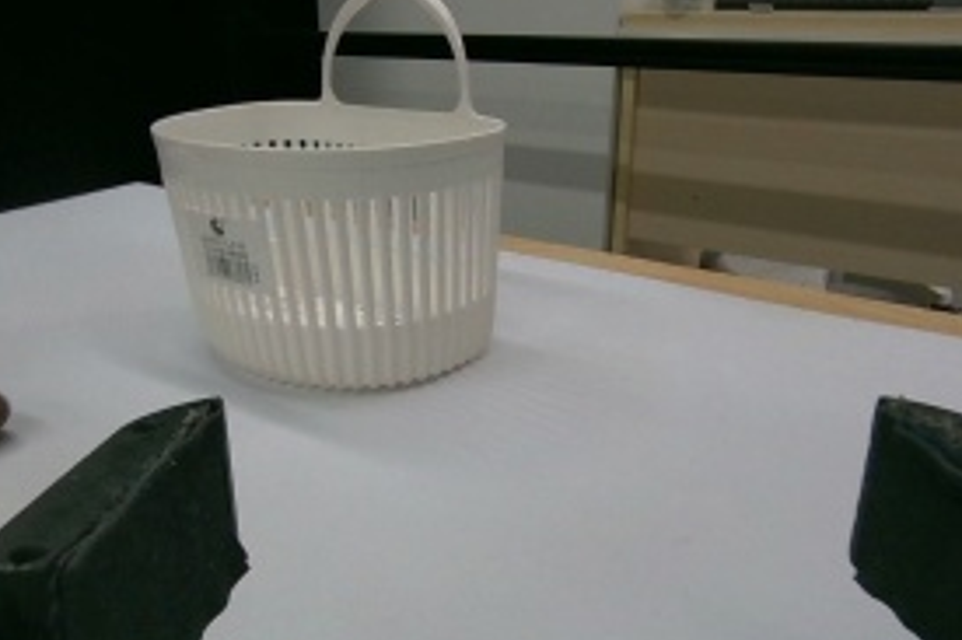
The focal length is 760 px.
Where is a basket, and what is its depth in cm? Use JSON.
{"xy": [334, 194], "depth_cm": 28.0}
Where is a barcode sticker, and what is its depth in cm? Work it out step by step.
Pixel: (236, 239)
Endpoints: (236, 222), (236, 285)
Apparent size = 285 − 222 = 63 px
Actual size ≈ 2.6 cm
Distance = focal length × actual size ÷ apparent size = 760 × 2.6 ÷ 63 = 31.4 cm
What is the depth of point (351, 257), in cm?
29.5
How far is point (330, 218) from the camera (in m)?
0.29
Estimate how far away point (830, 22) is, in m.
1.22
